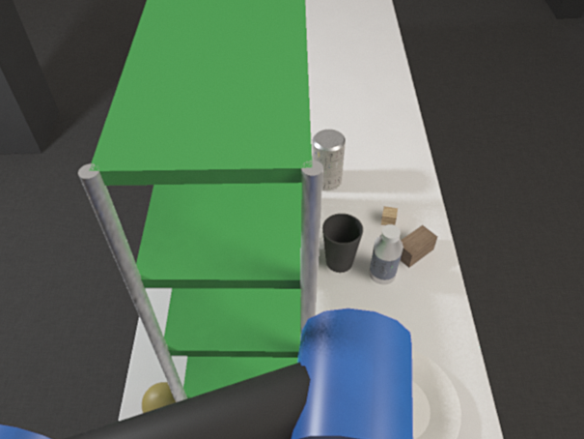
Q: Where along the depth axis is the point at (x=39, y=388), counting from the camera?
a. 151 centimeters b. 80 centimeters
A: a
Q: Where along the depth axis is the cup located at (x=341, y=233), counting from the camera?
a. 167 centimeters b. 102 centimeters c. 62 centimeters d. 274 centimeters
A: b
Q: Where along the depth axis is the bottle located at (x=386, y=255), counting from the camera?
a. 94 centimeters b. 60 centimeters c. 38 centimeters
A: a
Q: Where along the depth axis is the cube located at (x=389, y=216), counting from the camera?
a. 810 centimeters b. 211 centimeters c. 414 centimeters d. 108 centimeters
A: d
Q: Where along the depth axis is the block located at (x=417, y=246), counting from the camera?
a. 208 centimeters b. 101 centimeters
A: b
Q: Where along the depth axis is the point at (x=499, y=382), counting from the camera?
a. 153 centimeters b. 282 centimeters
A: a
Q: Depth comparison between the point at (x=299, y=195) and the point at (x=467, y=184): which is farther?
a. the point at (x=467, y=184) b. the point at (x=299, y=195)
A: a
